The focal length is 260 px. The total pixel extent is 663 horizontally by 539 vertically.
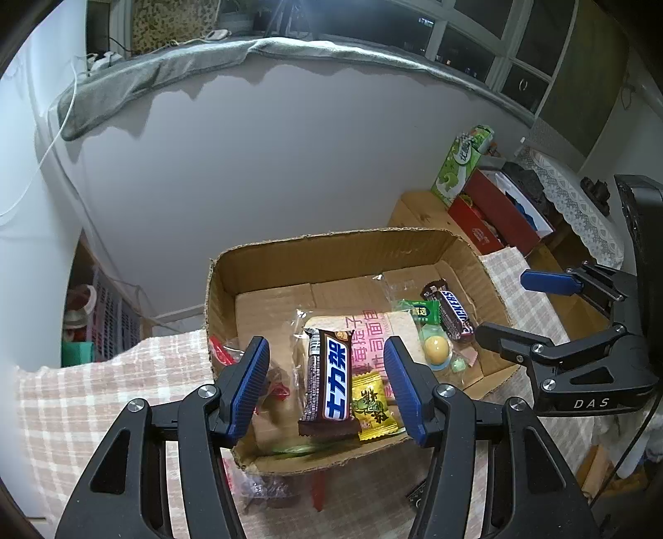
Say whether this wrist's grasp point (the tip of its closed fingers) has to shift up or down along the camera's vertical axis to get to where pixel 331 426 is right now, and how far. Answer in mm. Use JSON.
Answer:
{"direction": "down", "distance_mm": 62}

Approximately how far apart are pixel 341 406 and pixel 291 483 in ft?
0.259

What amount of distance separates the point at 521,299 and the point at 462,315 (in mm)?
170

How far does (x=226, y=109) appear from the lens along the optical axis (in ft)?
1.286

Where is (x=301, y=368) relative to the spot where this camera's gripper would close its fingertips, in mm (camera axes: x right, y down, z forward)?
(-18, 32, 45)

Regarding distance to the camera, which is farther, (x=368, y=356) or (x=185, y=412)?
(x=368, y=356)

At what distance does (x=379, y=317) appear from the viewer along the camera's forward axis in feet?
0.689

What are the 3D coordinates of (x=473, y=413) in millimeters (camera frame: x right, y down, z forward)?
(47, 44, 63)

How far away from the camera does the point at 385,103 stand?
504mm

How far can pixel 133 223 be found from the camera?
1.598 feet

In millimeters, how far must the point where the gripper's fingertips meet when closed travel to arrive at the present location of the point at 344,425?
66

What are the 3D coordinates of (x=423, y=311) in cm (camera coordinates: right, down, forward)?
(9.7, 3.6, 24.2)

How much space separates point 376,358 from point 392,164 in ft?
2.145

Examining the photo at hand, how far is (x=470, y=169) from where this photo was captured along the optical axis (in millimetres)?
672

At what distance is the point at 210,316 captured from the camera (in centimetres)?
16.3

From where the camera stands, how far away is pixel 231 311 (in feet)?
0.723

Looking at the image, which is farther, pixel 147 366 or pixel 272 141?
pixel 272 141

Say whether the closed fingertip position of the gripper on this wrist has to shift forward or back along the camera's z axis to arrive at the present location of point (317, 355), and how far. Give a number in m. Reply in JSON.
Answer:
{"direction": "forward", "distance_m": 0.026}

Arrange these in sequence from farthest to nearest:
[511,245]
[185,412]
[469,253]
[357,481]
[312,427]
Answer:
[511,245]
[469,253]
[357,481]
[312,427]
[185,412]

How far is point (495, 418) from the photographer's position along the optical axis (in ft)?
0.206

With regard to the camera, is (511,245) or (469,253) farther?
(511,245)

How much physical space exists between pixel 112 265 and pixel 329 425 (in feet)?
2.435

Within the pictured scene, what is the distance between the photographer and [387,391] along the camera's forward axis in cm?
17.2

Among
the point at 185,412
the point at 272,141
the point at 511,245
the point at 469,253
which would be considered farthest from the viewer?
the point at 511,245

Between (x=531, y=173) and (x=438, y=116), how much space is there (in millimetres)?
604

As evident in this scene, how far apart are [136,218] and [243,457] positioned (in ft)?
1.959

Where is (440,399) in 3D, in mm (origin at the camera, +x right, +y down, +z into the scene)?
(38, 42, 73)
